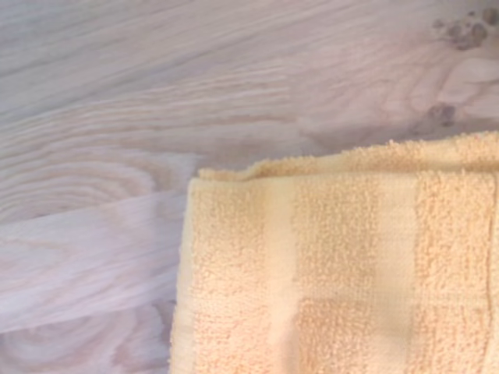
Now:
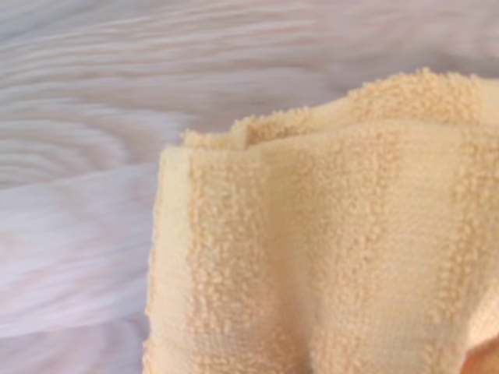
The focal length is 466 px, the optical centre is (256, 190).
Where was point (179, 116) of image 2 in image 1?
[192, 157]
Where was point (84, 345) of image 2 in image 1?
[119, 325]
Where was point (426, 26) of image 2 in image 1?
[365, 93]
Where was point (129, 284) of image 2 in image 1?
[153, 279]
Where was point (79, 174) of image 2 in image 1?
[118, 199]
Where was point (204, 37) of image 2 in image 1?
[210, 102]
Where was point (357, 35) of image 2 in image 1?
[317, 100]
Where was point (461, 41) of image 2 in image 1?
[390, 104]
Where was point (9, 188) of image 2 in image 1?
[67, 210]
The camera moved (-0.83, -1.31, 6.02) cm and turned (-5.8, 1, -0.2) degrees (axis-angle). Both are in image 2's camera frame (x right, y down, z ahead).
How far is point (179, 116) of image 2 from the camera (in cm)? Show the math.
Match in image 1: (192, 157)
Lens distortion: small
With the camera's turn undone = (192, 157) rotated by (5.8, -1, 0.2) degrees = (183, 109)
Disparity in y = 109 − 116 = -7 px, too small to triangulate
Depth by eye ≈ 16.3 cm
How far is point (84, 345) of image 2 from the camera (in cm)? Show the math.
Match in image 1: (119, 325)
Lens distortion: small
With the camera's turn undone = (119, 325) rotated by (5.8, -1, 0.2) degrees = (113, 275)
Disparity in y = 275 − 345 = -70 px
Pixels from centre = 275 − 190 = 85 px
Depth = (focal length × move down − pixels from centre × move ahead) / disparity = (466 × (-1.31) − 85 × 6.02) / (-70) = (-610.46 − 511.7) / (-70) = -1122.16 / (-70) = 16.0 cm
